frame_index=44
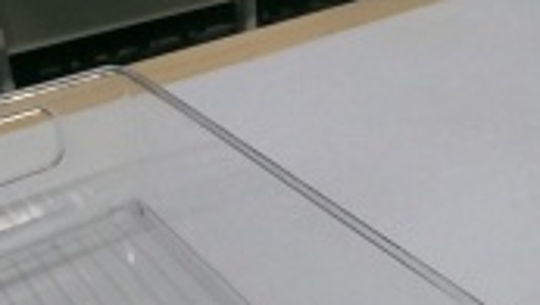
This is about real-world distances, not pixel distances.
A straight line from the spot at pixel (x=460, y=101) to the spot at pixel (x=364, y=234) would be 27.9 cm long.
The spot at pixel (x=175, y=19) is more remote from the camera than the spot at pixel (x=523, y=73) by 175.3 cm.
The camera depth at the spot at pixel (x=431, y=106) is 45.6 cm.
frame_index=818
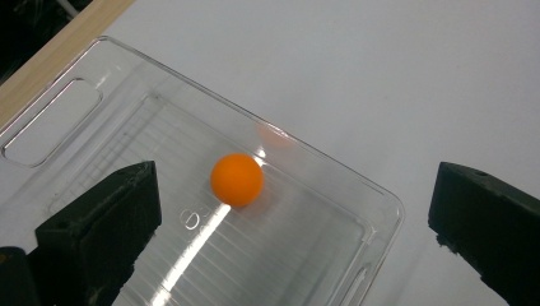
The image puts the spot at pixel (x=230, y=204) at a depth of 21.1 cm.
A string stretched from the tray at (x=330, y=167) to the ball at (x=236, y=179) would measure 8.3 cm.
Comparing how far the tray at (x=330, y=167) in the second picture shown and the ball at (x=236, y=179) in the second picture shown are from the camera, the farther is the tray.
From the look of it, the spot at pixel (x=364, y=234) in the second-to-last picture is 20.7 cm from the camera.
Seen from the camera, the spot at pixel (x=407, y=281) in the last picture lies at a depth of 19.5 cm.
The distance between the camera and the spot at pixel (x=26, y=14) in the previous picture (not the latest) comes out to 180.9 cm.
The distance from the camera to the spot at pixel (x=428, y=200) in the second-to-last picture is 35.9 cm.
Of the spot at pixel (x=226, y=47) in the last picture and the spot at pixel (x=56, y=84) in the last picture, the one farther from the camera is the spot at pixel (x=226, y=47) in the last picture.
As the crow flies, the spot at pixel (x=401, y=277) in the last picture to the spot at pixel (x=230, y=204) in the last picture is 13.5 cm.
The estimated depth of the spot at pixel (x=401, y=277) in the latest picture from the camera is 19.7 cm.
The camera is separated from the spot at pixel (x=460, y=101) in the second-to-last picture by 46.1 cm.
